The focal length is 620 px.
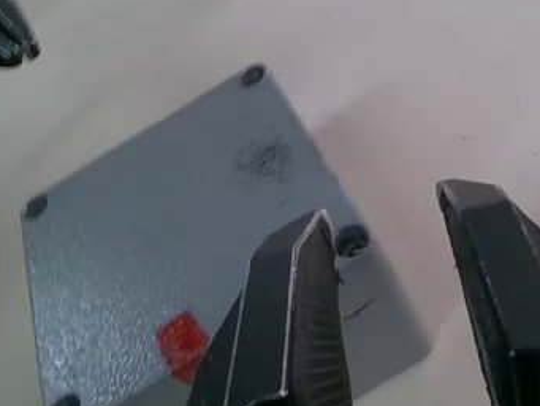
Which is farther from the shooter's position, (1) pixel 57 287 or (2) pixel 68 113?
(2) pixel 68 113

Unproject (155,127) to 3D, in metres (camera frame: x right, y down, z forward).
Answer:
(-0.029, -0.019, 0.160)

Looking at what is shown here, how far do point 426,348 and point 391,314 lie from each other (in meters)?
0.016

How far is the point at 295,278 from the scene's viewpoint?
0.080 meters

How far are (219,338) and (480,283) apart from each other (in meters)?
0.031

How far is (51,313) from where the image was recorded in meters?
0.138

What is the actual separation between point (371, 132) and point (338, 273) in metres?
0.081

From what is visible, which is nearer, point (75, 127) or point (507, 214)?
point (507, 214)

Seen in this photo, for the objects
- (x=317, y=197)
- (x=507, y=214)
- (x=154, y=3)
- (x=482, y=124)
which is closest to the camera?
(x=507, y=214)

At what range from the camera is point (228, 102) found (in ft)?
0.510

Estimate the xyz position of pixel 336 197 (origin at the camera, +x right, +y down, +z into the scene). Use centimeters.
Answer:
(1.4, -0.1, 12.6)

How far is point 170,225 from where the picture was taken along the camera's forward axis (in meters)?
0.137

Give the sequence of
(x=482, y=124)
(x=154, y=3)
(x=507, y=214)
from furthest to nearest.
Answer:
(x=154, y=3) > (x=482, y=124) > (x=507, y=214)

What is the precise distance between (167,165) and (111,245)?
0.023 m

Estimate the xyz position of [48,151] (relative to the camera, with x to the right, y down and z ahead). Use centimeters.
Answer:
(-8.2, -1.9, 23.8)

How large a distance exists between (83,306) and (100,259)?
0.036ft

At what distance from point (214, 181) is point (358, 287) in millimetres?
40

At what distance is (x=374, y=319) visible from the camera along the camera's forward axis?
13.7 cm

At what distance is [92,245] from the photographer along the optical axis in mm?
143

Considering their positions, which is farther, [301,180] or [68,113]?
[68,113]

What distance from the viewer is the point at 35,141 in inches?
9.69

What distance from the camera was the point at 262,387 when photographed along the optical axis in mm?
64

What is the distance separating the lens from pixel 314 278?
94mm
